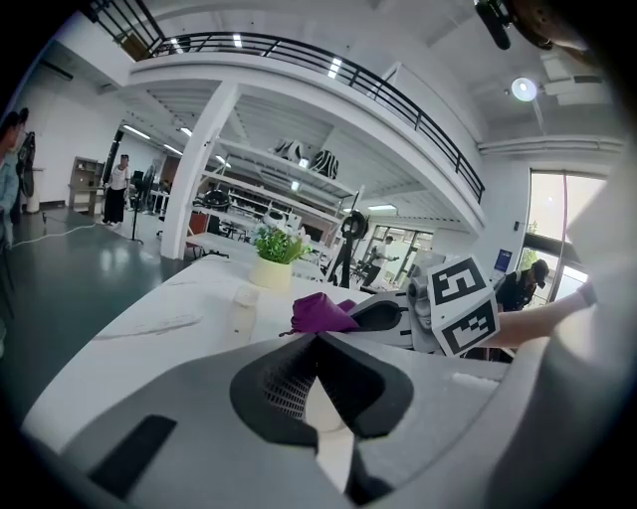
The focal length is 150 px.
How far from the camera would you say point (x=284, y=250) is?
0.42 meters
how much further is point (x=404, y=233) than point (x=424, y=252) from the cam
0.65 meters
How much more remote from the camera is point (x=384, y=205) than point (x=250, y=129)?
1.30 meters
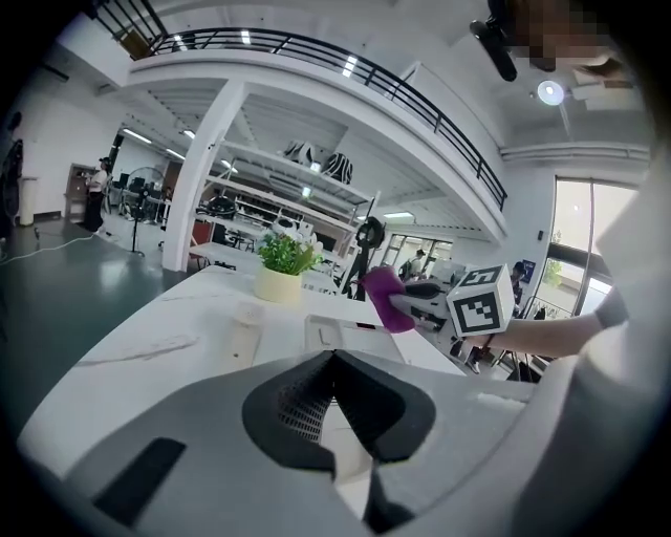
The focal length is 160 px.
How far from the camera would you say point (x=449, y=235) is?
3.56 meters
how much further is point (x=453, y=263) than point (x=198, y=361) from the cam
3.04 meters
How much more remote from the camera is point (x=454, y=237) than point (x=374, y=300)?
3.24 meters
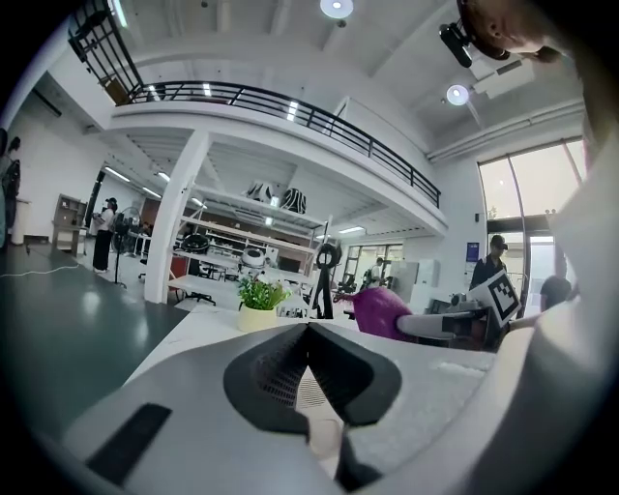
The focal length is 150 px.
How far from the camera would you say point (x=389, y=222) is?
3.68 meters
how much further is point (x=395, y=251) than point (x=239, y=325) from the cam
3.59 meters
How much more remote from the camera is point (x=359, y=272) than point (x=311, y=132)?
2.87 meters
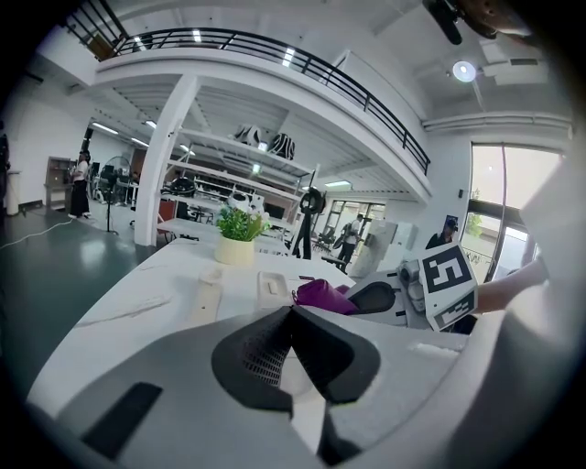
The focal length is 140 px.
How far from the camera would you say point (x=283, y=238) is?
2.61 meters
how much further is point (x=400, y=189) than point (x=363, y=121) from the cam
1.46 meters
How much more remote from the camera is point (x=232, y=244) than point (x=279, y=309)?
0.29 meters
